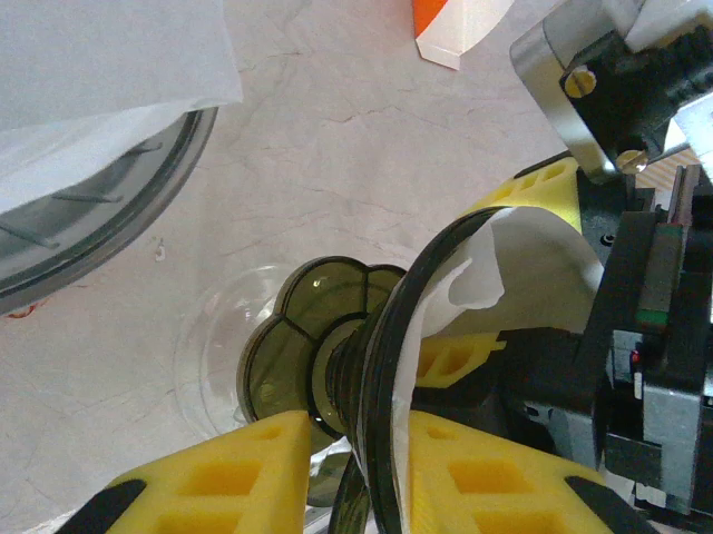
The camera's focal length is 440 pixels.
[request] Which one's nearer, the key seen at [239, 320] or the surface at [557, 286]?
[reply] The camera can't see the key from here.
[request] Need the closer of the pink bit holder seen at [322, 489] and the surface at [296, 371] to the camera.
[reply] I can't find the pink bit holder in this picture.
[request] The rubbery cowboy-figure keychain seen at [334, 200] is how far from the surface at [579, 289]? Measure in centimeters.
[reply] I'd need a view that shows the rubbery cowboy-figure keychain, and this one doesn't.
[request] Find a round holder. Give the pixel, then the depth in centimeters.
[reply] [134, 211], 7.1 centimetres
